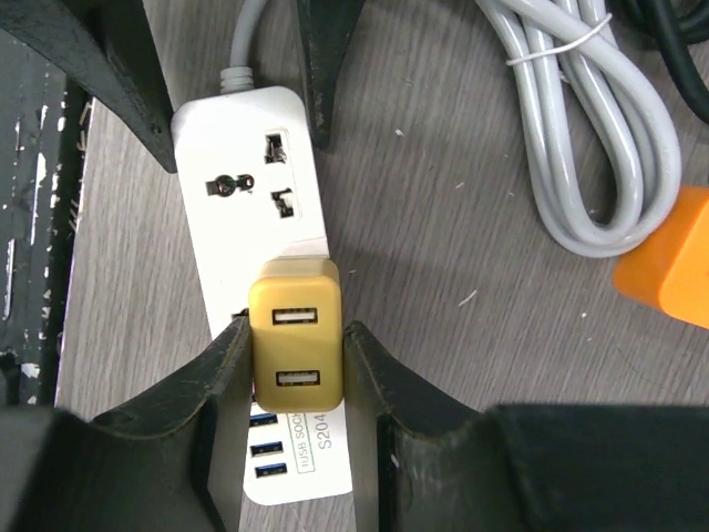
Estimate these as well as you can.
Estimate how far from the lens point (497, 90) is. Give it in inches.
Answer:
7.7 inches.
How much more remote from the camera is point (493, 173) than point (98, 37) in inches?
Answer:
3.5 inches.
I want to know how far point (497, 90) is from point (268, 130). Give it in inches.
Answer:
3.7 inches.
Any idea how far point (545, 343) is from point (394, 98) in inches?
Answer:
4.9 inches.
